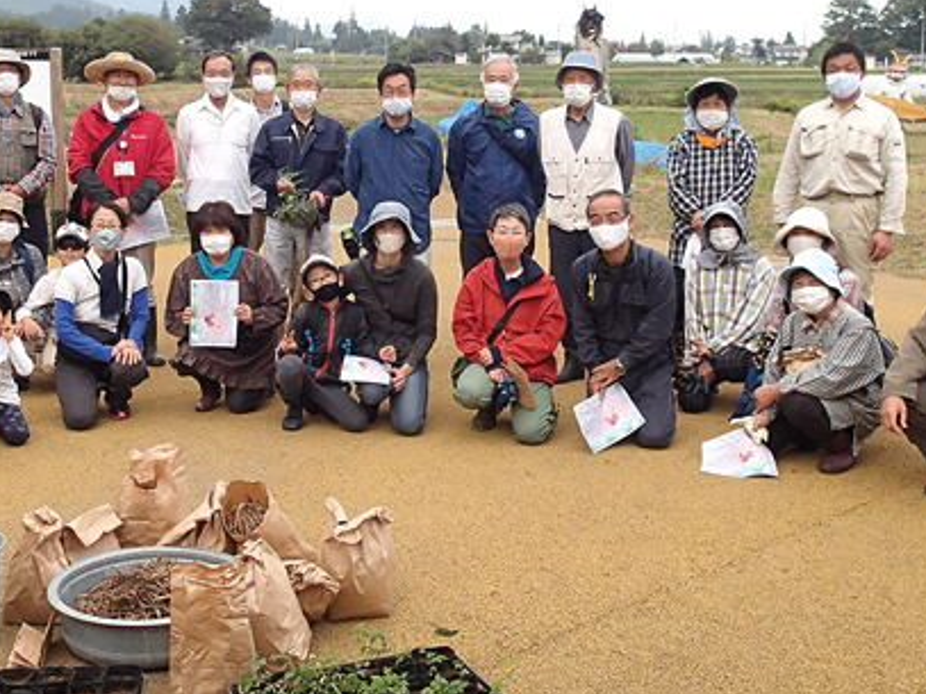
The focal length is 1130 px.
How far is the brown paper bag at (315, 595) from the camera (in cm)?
400.4
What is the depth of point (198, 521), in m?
4.344
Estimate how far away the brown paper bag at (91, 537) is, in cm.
425.8
